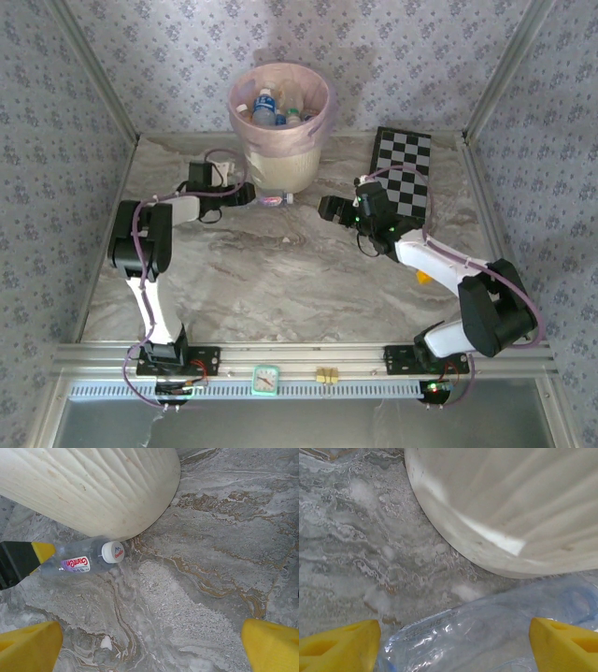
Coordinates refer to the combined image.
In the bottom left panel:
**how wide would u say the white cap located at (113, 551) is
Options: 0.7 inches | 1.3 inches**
1.3 inches

